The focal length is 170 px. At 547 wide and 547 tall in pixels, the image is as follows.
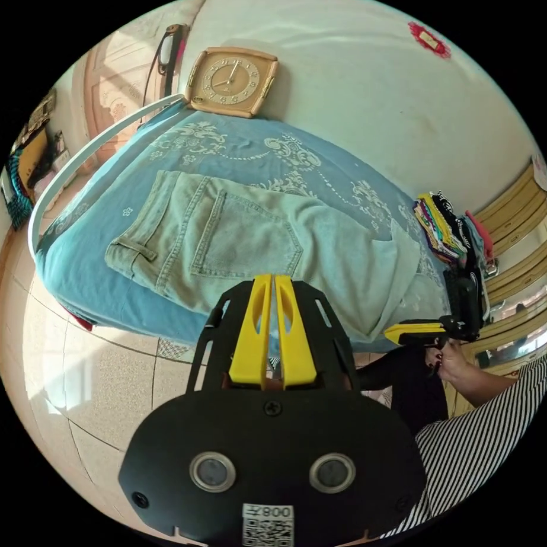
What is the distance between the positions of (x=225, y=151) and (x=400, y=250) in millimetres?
862

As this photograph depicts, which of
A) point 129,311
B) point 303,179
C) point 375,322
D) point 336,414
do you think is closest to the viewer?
point 336,414

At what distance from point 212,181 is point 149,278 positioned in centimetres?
28.0

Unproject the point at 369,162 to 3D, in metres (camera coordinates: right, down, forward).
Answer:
(0.724, -0.857, 0.987)

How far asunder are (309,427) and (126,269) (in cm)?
35.1

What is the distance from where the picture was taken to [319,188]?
60.6 cm

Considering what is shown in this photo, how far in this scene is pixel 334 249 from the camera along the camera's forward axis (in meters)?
0.465

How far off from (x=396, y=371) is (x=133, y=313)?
2.698ft

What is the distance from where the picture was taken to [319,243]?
0.455 m

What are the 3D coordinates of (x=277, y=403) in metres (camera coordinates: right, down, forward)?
(0.001, 0.044, 0.046)

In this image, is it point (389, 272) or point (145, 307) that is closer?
point (145, 307)

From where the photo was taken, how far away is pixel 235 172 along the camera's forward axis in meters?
0.486

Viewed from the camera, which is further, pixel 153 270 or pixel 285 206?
pixel 285 206

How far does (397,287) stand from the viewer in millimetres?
528

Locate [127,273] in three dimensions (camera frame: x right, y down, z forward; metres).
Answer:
(-0.274, -0.004, 0.242)

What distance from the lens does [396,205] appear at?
34.93 inches

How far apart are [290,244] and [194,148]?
526 millimetres

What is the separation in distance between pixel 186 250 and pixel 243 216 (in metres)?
0.164

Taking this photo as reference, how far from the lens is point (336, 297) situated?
16.16 inches

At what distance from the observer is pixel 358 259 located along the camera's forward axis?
1.638 feet

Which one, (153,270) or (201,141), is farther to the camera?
(201,141)

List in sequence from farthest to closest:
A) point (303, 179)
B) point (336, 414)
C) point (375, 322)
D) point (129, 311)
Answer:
1. point (303, 179)
2. point (375, 322)
3. point (129, 311)
4. point (336, 414)

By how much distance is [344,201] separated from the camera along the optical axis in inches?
24.77
